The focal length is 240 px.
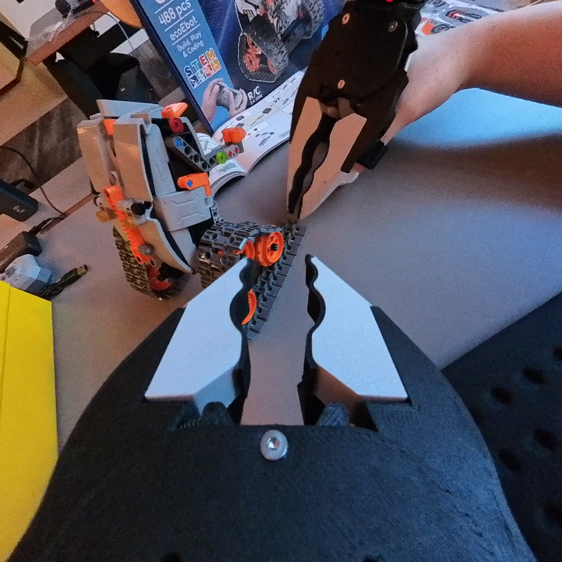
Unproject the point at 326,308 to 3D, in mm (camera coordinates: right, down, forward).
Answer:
(18, 11, 94)

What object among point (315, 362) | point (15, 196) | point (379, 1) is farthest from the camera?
point (15, 196)

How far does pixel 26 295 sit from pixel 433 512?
448 millimetres

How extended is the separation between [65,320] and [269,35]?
478 millimetres

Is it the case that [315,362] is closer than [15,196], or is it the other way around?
[315,362]

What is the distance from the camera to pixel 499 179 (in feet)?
0.696

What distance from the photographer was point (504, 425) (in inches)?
5.24

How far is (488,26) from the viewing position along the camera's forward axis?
18.2cm

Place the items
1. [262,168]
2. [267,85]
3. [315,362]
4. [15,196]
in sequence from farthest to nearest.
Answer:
1. [15,196]
2. [267,85]
3. [262,168]
4. [315,362]

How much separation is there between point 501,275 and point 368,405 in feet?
0.635

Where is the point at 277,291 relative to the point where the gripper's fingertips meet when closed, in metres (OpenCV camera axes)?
(-0.003, 0.025, 0.080)

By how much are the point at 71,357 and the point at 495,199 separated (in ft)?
1.563

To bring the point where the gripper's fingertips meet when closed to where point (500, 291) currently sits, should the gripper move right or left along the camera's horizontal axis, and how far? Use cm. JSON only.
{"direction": "right", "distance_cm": 16.6}

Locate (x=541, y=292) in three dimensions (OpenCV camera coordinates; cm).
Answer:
(18.7, 0.8, 16.9)

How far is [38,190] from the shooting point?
0.514 meters

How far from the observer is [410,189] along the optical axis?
0.236 m

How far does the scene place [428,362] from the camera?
0.236 ft

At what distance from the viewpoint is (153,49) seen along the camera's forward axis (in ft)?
9.364

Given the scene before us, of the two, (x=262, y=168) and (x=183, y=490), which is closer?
(x=183, y=490)

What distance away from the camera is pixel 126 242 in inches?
8.61

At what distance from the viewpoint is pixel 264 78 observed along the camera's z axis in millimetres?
362

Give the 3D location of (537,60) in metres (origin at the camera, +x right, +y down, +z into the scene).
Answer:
(0.192, -0.166, 0.177)

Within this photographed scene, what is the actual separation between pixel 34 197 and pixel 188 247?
22.74 inches

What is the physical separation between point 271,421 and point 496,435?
0.143 m

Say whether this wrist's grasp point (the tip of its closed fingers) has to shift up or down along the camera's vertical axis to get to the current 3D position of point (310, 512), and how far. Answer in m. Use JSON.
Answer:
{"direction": "down", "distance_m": 0.055}

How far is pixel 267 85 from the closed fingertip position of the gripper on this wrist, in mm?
368

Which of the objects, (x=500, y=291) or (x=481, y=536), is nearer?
(x=481, y=536)
